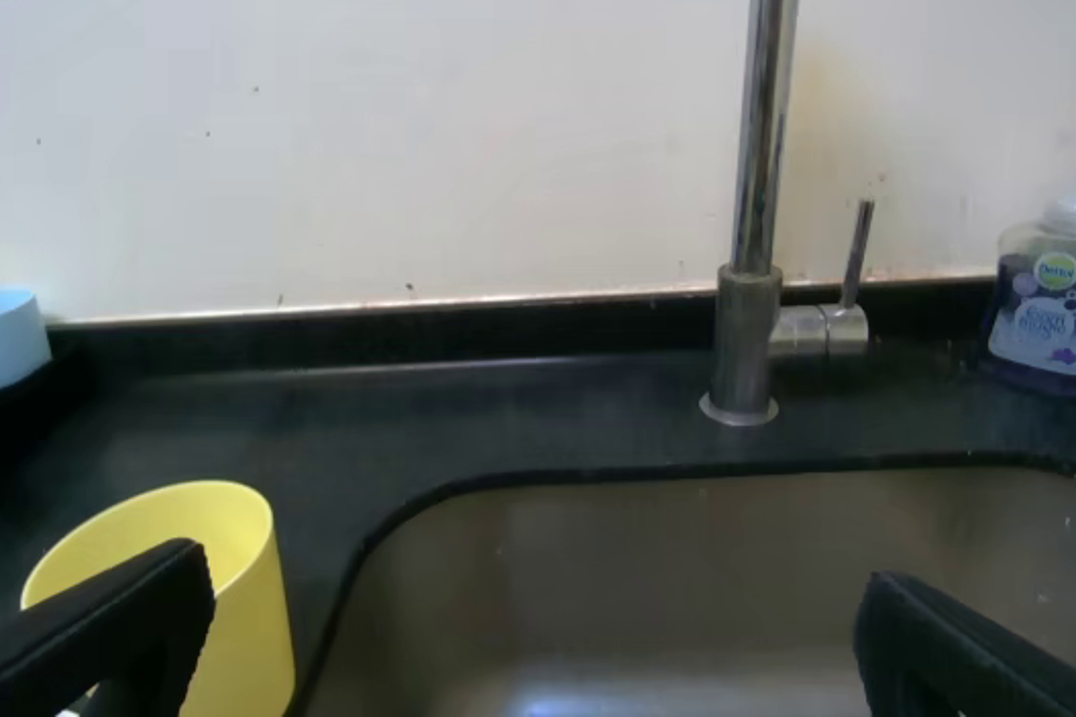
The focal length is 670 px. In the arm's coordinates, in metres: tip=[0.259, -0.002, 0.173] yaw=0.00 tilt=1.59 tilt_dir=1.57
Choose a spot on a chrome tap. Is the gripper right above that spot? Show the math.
Chrome tap: pixel (761, 227)
Spot straight below the gripper: below the picture
Offset right in the picture ~ 0.118 m
Offset up in the picture ~ 0.295 m
Picture right, in the arm's axes = (cos(yaw), sin(yaw)) = (cos(0.00), sin(0.00)) = (1.000, 0.000)
Picture up, in the arm's axes = (-sin(yaw), cos(yaw)) = (0.000, 1.000)
Move = offset right * picture right + offset up * picture up = 0.118 * (1.000, 0.000) + 0.295 * (0.000, 1.000) = (0.118, 0.295) m
Target = tip + move = (0.259, -0.002) + (0.118, 0.295) = (0.377, 0.293) m
Distance to move = sqrt(0.118**2 + 0.295**2) = 0.318 m
Lined up (within 0.02 m)? 0.318 >= 0.02, so no
